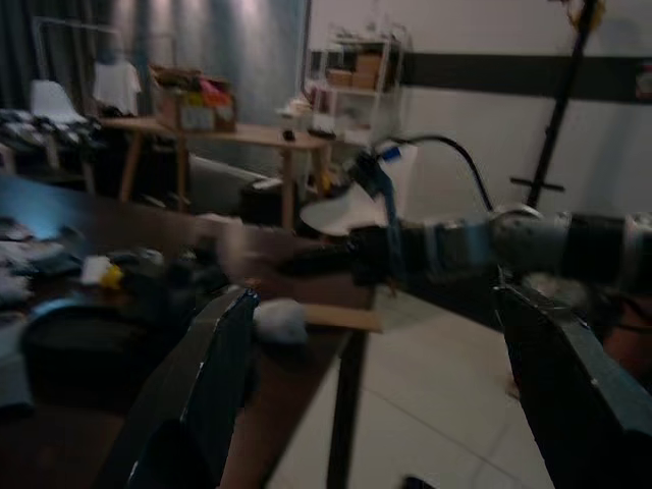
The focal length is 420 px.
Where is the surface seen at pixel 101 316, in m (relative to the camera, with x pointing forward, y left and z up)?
(0.402, 0.226, -0.074)

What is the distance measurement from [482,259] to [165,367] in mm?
349

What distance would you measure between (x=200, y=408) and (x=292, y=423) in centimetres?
31.1

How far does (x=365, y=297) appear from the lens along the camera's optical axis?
58.8cm

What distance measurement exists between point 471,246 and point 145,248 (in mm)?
500

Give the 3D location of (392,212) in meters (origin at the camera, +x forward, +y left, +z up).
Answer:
(0.406, -0.059, 0.028)

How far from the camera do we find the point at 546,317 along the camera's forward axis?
84 mm

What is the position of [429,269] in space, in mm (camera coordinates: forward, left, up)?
(392, -92, -27)

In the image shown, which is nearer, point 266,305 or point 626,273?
point 626,273

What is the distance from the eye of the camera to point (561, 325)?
0.081 meters

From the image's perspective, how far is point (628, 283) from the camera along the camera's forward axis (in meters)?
0.335

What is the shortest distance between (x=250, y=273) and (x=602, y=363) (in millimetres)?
562

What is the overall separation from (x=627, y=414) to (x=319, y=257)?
1.210ft

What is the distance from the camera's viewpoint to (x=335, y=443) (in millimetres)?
796

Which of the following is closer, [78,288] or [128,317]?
[128,317]

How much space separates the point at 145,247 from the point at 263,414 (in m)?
0.404

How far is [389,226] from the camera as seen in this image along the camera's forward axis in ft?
1.314

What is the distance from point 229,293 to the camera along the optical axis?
103mm

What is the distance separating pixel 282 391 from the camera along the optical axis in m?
0.395

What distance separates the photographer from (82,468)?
0.977 ft

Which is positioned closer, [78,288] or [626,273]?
[626,273]

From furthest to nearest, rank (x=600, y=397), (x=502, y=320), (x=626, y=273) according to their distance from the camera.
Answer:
(x=626, y=273) → (x=502, y=320) → (x=600, y=397)

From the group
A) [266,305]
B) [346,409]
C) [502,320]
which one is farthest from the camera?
[346,409]
